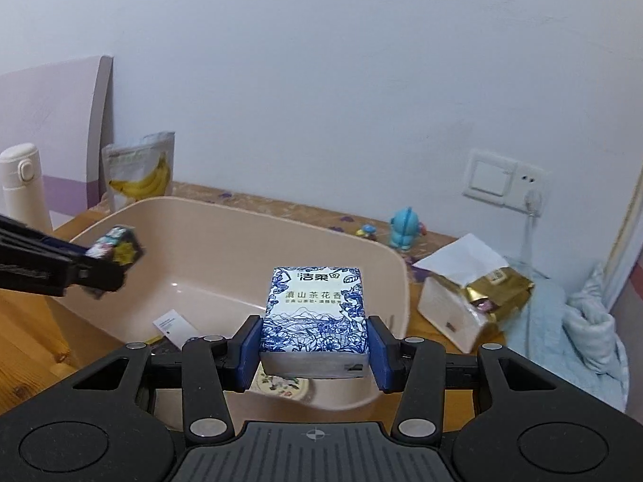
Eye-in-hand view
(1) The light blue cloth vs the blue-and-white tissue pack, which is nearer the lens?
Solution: the blue-and-white tissue pack
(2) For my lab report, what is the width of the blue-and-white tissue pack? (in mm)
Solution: About 40 millimetres, judging by the image.
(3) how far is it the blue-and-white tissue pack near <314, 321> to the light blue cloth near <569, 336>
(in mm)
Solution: Just about 577 millimetres.
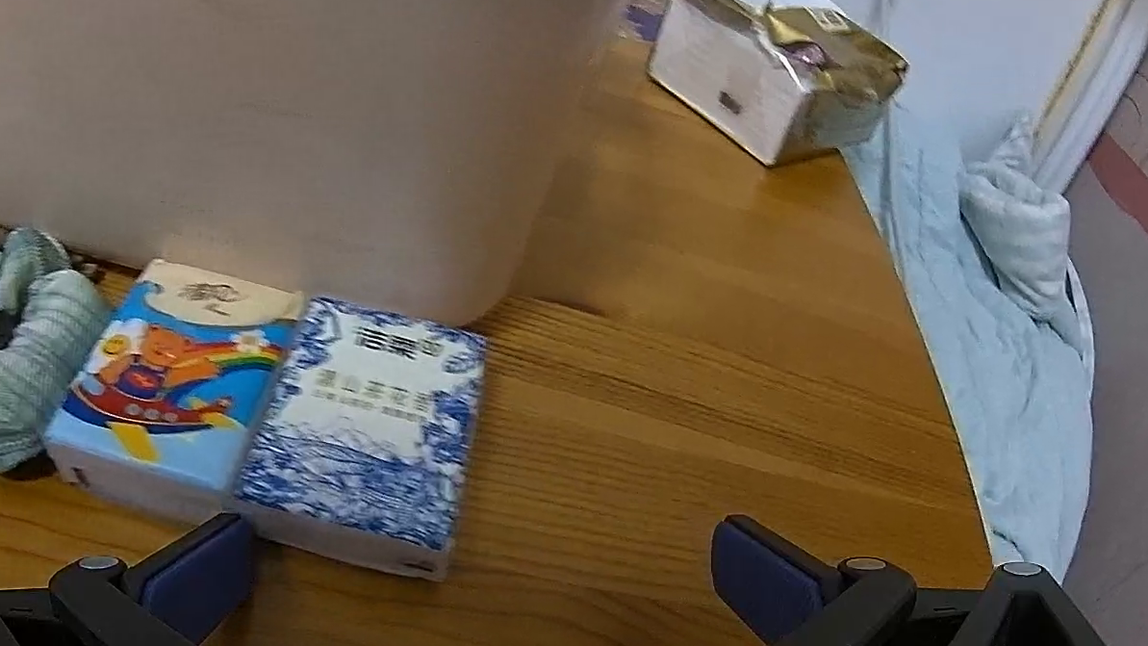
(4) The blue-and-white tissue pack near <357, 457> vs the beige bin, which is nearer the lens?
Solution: the beige bin
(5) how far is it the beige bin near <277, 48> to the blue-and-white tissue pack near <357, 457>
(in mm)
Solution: Just about 88 millimetres.
